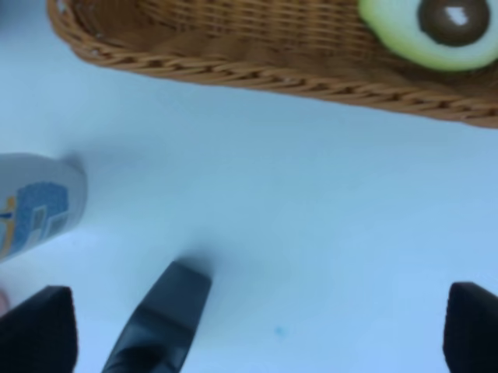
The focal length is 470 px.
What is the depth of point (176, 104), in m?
0.33
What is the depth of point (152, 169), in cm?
33.0
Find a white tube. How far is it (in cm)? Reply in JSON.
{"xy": [35, 206], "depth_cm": 25.8}
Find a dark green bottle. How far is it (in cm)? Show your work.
Pixel: (159, 326)
Edge pixels: (134, 311), (192, 341)
Apparent size = √((192 - 134)² + (341 - 311)²) = 65 px
Actual size ≈ 3.4 cm
Distance from the camera = focal length × actual size / apparent size = 470 × 3.4 / 65 = 24.6 cm
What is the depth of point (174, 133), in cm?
32.7
